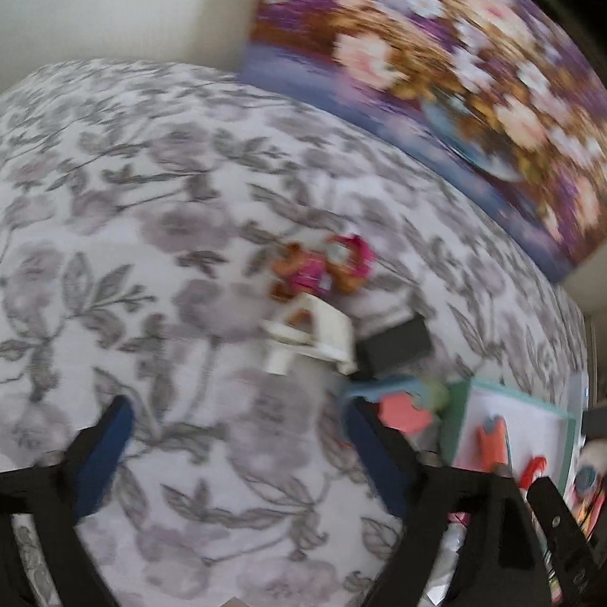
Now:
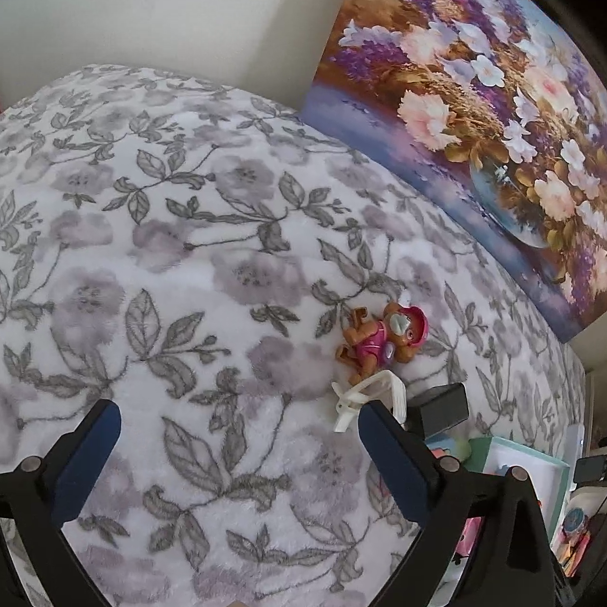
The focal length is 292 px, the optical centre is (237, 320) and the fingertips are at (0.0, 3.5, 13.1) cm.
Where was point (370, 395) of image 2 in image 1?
[303, 331]
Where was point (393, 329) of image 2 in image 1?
[328, 259]
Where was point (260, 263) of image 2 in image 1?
[185, 212]
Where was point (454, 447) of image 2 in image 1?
[426, 392]
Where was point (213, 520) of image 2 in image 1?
[148, 473]
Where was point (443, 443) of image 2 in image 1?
[409, 386]
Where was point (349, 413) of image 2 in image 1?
[283, 351]
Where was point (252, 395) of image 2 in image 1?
[179, 339]
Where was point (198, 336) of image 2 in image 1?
[125, 287]
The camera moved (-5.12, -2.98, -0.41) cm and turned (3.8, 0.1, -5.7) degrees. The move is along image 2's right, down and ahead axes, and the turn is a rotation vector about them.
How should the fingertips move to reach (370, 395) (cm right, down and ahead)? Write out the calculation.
In image 1: (303, 331)
Lens distortion: too large to triangulate
Estimated depth ≈ 17.2 cm
Right of the camera ≈ 8.7 cm
Down from the camera ≈ 4.9 cm
Offset = (right, down, depth) − fingertips = (8.7, 4.9, 17.2) − (0.0, 3.5, 13.1) = (8.7, 1.4, 4.1) cm
Between the fingers? no
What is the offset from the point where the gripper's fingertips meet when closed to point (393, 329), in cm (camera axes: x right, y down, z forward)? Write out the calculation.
In image 1: (328, 259)
Lens distortion: too large to triangulate
Estimated depth ≈ 19.6 cm
Right of the camera ≈ 11.7 cm
Down from the camera ≈ 0.7 cm
Offset = (right, down, depth) − fingertips = (11.7, 0.7, 19.6) − (0.0, 3.5, 13.1) = (11.7, -2.8, 6.5) cm
Between the fingers? no
